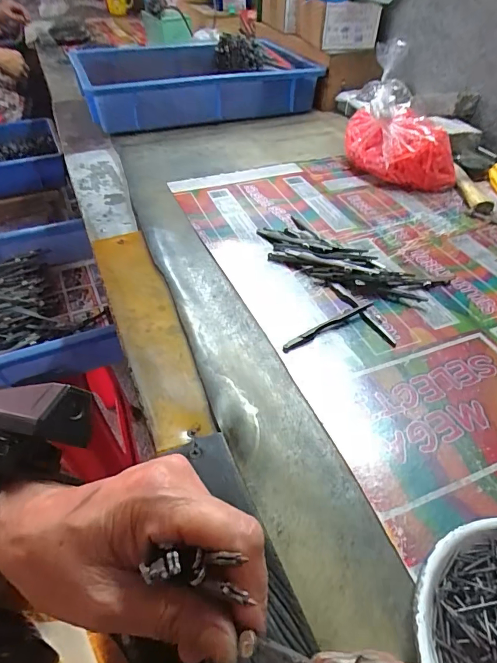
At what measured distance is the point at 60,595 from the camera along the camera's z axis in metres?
0.159

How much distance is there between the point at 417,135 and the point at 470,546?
0.508 metres

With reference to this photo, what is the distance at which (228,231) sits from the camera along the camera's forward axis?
49.3cm

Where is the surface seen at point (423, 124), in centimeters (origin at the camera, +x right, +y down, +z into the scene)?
(24.6, -29.0, 57.6)

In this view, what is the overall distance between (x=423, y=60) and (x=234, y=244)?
569mm

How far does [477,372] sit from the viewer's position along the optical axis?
0.341m

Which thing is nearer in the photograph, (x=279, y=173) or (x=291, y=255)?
(x=291, y=255)

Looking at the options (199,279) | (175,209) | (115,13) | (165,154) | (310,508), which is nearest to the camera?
(310,508)

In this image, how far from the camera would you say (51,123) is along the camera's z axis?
3.225 ft

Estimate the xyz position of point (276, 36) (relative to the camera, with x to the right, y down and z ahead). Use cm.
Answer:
(5.8, -61.5, 85.8)

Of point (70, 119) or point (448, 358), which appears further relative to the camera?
point (70, 119)

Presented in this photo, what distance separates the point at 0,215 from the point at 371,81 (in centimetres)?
81.1

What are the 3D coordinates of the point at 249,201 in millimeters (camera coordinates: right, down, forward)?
(1, -173, 546)

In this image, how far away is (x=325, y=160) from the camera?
0.639m

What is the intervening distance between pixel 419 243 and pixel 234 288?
22.9 centimetres

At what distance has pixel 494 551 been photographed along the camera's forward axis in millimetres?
234

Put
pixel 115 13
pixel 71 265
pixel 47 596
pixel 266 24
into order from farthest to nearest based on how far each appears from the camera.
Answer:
pixel 115 13, pixel 266 24, pixel 71 265, pixel 47 596

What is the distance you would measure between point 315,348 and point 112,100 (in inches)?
22.26

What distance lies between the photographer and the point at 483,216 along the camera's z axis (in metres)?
0.525

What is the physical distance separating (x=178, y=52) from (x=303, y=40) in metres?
0.269

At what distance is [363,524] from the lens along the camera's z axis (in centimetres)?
25.1

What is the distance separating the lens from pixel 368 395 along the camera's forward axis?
12.71 inches
